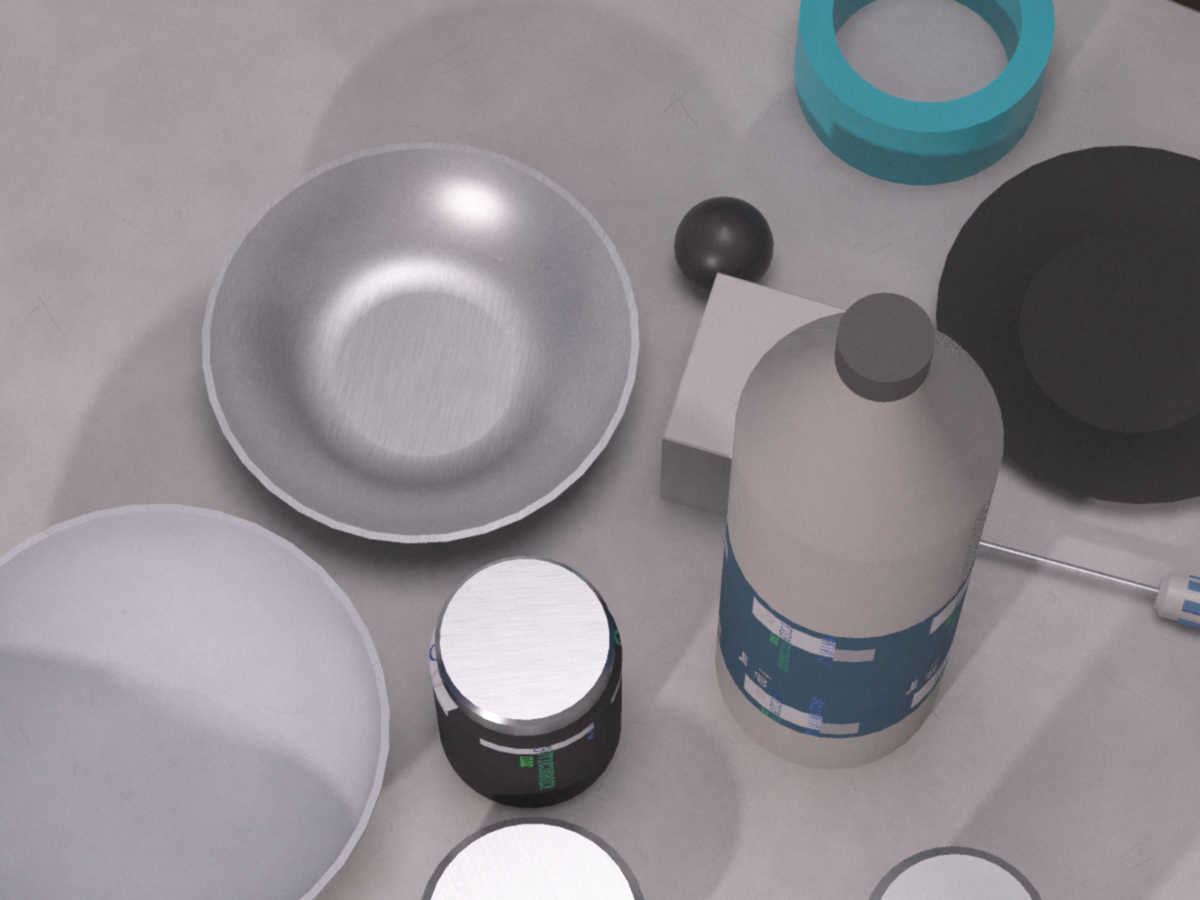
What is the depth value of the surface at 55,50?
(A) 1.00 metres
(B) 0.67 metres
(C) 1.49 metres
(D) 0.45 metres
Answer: C
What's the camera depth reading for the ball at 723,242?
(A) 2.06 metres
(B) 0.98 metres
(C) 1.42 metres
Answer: C
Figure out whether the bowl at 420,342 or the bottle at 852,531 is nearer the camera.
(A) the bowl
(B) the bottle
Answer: B
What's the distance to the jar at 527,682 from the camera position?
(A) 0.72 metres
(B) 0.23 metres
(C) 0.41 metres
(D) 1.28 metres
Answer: D
